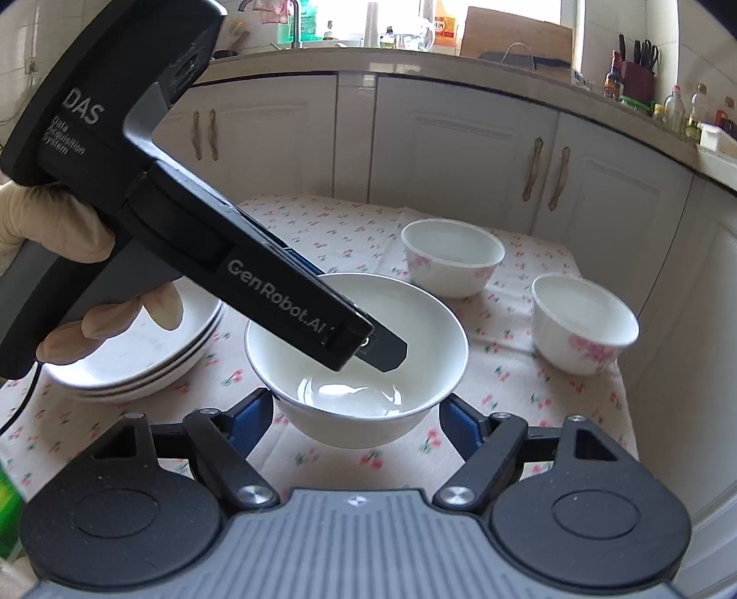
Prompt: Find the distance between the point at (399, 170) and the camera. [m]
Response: Somewhere near 0.705 meters.

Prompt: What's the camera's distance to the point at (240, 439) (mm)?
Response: It's roughly 105 millimeters from the lens.

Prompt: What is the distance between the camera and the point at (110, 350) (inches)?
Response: Estimated at 9.9 inches.

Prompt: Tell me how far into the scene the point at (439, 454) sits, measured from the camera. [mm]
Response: Close to 206 millimeters.

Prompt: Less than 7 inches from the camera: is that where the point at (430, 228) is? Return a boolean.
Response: false

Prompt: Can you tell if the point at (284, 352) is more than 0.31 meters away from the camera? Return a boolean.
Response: false

